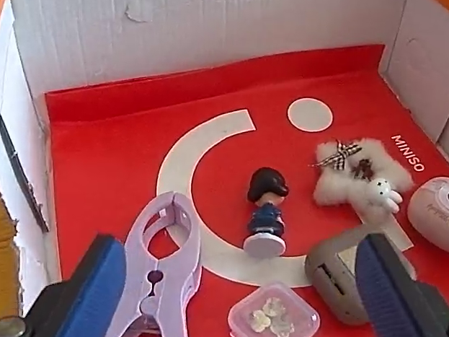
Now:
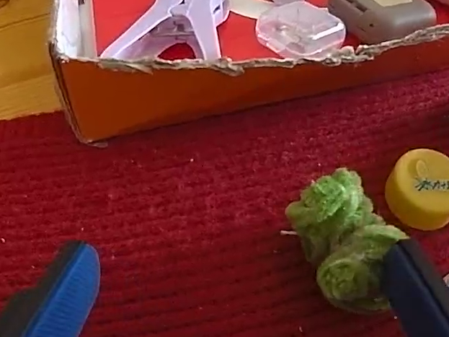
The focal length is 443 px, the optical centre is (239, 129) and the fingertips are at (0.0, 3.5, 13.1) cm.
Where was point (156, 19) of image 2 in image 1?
[127, 319]
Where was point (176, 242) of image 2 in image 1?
out of view
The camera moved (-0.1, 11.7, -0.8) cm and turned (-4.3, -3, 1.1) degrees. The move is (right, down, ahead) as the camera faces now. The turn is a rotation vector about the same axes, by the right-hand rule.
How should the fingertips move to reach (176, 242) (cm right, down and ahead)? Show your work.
In image 1: out of view, so can't triangulate
Estimated depth ≈ 14.4 cm
Right of the camera = (x - centre x) · depth / focal length = (176 - 239) · 14.4 / 443 = -2.0 cm
Down from the camera = (y - centre y) · depth / focal length = (242 - 129) · 14.4 / 443 = 3.7 cm
Offset = (right, down, depth) - fingertips = (-2.0, 3.7, 14.4) - (0.0, 3.5, 13.1) = (-2.0, 0.2, 1.3) cm
Between the fingers? maybe
